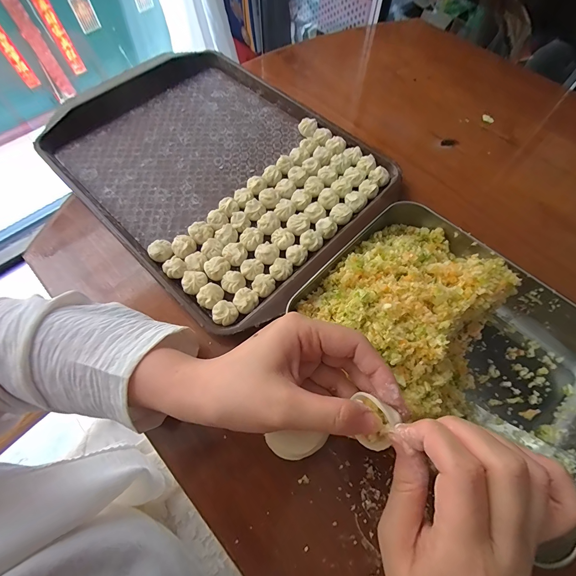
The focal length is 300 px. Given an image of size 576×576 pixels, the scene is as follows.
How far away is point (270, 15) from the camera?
104.2cm

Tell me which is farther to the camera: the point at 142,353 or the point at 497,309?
the point at 497,309

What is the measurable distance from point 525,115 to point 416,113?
0.169 meters

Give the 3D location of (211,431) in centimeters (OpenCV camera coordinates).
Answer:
(-6.8, 12.7, 26.6)

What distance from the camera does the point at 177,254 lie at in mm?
320

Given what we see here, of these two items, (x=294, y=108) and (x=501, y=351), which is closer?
(x=501, y=351)

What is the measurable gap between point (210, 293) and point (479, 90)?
0.531 metres

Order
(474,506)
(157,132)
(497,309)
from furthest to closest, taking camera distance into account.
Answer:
(157,132) → (497,309) → (474,506)

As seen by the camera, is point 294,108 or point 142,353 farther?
point 294,108

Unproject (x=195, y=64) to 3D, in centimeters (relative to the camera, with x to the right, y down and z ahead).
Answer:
(-14.6, -35.3, 47.6)

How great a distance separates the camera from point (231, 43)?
42.21 inches

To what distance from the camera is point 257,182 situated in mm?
359

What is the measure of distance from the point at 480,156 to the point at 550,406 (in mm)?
320

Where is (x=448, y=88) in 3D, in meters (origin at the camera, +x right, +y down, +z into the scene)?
(0.255, -0.318, 0.479)

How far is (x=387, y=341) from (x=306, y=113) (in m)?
0.334

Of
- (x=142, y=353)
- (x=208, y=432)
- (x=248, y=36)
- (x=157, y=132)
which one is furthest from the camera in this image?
(x=248, y=36)

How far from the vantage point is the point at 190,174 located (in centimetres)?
38.5

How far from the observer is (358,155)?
38.3cm

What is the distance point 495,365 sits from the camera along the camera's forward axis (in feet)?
0.936

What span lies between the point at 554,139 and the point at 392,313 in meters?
0.415

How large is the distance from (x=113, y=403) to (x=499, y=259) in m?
0.348

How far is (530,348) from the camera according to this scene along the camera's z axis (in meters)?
0.293

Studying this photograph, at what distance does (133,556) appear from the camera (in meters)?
0.272
